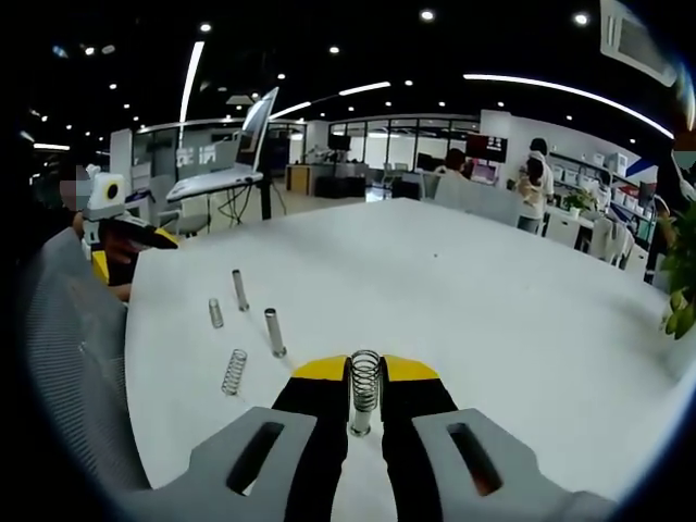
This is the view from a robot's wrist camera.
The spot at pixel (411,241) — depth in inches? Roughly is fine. It's 23 in away.
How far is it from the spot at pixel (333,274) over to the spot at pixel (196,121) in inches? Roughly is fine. About 251 in, straight-line.
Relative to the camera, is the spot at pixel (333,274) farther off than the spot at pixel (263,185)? no
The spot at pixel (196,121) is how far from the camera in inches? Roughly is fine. Roughly 157 in from the viewpoint.
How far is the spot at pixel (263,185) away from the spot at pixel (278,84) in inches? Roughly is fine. Best guess: 194 in.
